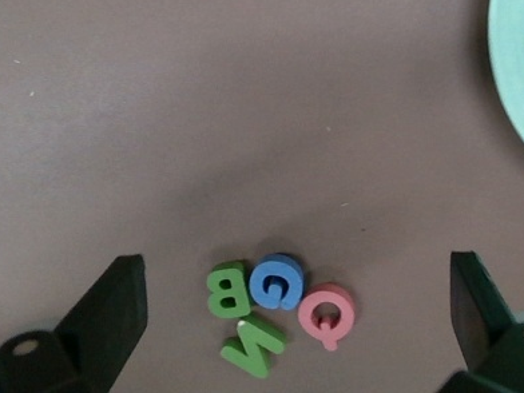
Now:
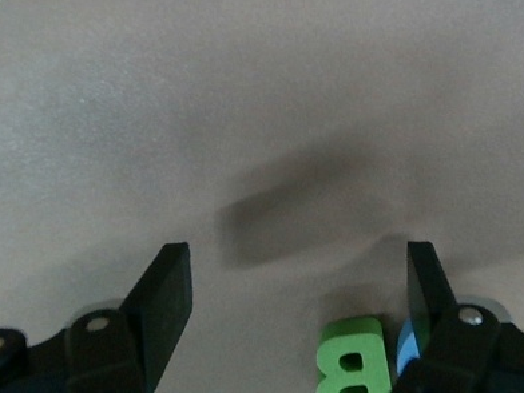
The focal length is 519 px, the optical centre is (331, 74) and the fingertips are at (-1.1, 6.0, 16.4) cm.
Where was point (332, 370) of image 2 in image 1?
[216, 289]
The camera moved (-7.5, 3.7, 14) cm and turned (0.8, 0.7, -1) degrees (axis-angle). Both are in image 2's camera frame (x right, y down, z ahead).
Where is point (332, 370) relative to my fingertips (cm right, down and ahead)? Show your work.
In image 1: (216, 289)
Lens distortion: small
Corrected for the turn = (216, 289) rotated by (-0.8, -0.7, 1) degrees = (205, 296)
Parallax in x = 205 - 332 = -127 px
Pixels from centre = 205 - 331 = -126 px
Depth = (focal length × move right - pixels from centre × move ahead) / parallax = (519 × (-7.5) - (-126) × 14) / (-127) = (-3892.5 - (-1764)) / (-127) = -2128.5 / (-127) = 16.8 cm
Right of the camera = (x - centre x) × depth / focal length = (332 - 331) × 16.8 / 519 = 0.0 cm
Down from the camera = (y - centre y) × depth / focal length = (370 - 74) × 16.8 / 519 = 9.6 cm
Offset = (right, down, depth) - fingertips = (0.0, 9.6, 16.8) - (-1.1, 6.0, 16.4) = (1.1, 3.6, 0.4) cm
Would closing now pinch that exact spot? no
